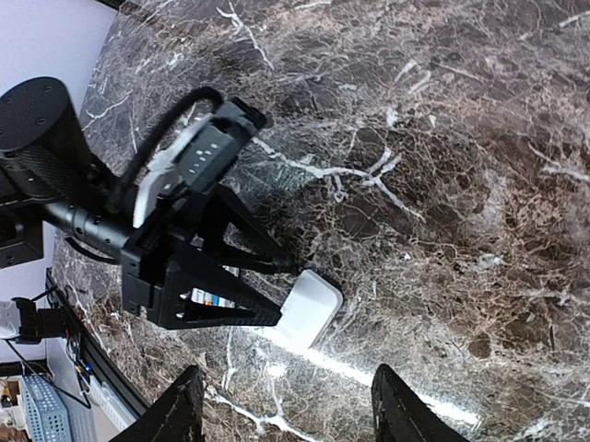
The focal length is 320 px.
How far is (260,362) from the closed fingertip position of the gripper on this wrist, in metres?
0.179

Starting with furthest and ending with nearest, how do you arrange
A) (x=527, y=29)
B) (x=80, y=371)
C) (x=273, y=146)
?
(x=80, y=371) > (x=273, y=146) > (x=527, y=29)

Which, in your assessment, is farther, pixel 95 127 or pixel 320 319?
pixel 95 127

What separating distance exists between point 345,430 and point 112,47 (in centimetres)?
77.1

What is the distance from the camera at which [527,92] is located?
15.8 centimetres

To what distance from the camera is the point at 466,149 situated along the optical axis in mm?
182

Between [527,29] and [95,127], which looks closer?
[527,29]

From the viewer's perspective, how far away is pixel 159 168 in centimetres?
16.6

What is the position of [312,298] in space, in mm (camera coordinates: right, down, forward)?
(19, 56, 223)

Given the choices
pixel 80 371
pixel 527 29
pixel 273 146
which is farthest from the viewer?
pixel 80 371

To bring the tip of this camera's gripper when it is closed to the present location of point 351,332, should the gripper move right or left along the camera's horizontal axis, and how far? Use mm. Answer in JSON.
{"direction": "right", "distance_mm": 47}

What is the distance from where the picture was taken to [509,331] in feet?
0.511

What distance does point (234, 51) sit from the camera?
1.029 ft

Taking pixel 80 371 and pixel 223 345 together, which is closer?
pixel 223 345

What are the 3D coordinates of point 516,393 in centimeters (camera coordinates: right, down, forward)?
(14.9, 11.1, 14.5)

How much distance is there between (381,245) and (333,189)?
0.056m

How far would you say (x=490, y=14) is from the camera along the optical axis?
0.169m

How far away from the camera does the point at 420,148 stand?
20.0 centimetres

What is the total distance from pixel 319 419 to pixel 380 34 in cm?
31.8

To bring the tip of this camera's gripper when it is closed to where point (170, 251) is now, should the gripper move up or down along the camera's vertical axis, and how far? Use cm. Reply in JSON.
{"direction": "up", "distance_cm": 3.4}

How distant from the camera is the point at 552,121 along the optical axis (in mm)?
148

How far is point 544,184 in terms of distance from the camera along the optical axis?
0.496 ft

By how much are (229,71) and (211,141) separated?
20.8cm

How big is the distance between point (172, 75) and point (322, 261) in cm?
32.5

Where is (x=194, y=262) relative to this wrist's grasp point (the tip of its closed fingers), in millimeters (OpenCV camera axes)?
(-52, -29, 79)

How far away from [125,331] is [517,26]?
0.546m

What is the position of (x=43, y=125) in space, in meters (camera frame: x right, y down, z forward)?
(-0.128, -0.051, 0.128)
